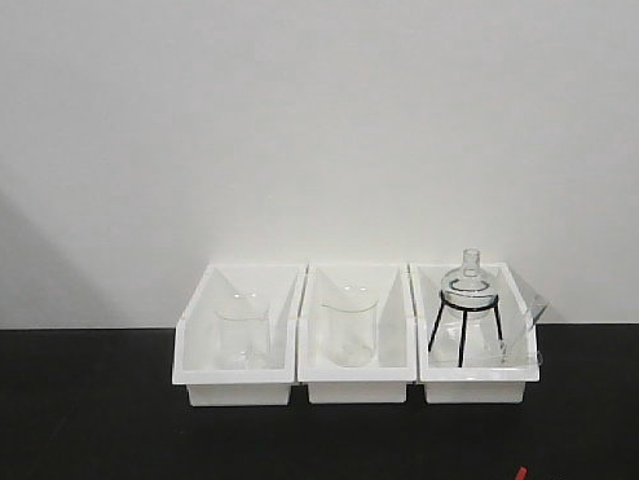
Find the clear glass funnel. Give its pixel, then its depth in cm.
(520, 309), 88.2 cm
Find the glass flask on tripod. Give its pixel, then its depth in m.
(468, 293), 0.888 m
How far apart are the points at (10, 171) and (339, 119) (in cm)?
48.5
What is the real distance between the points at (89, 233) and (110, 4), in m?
0.337
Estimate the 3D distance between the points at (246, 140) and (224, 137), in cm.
3.2
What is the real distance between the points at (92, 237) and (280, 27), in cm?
43.4
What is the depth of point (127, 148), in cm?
92.8
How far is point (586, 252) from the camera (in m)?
1.006
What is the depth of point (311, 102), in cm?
90.3
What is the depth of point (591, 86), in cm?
90.6
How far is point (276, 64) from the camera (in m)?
0.882
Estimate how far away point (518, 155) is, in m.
0.938
